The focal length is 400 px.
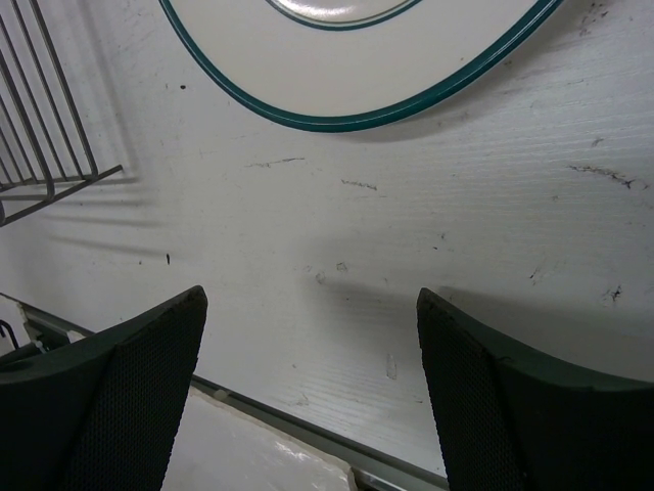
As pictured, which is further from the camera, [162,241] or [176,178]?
[162,241]

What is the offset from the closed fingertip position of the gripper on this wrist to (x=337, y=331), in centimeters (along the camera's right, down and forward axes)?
(1.1, 2.3, 4.7)

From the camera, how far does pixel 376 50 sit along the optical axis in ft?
0.410

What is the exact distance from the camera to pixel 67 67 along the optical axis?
0.851 ft

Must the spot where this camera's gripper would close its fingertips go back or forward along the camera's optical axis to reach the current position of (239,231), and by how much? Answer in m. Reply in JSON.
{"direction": "forward", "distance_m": 0.065}

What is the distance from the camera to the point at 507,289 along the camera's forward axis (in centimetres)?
13.6

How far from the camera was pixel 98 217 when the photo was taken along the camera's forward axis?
1.041ft

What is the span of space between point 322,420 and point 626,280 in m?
0.174

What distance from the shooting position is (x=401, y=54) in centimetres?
11.9

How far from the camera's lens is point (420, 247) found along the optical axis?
5.93 inches

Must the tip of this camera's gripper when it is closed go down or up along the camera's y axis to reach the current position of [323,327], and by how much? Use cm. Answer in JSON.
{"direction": "down", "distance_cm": 2.2}

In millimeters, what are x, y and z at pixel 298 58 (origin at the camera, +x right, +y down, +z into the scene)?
(-10, -68, 141)

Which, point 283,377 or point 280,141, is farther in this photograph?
point 283,377

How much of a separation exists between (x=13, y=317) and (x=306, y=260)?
68.8 cm

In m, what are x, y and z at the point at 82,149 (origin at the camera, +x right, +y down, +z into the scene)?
(-0.179, -0.074, 0.290)

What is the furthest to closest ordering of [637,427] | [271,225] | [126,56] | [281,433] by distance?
[281,433], [126,56], [271,225], [637,427]

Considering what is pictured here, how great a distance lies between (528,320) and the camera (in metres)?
0.135

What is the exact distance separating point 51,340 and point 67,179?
326 millimetres

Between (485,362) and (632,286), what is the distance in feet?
0.207

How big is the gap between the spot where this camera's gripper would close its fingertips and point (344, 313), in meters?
0.044

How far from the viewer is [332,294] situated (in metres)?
0.188

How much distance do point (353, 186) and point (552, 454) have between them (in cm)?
11.6

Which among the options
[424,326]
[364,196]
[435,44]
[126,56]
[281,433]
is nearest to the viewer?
[435,44]

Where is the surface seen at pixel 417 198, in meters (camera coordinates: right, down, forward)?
(0.032, -0.019, 0.144)

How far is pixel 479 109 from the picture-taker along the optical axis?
120 millimetres

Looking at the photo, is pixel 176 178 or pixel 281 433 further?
pixel 281 433

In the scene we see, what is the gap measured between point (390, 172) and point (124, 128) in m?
0.185
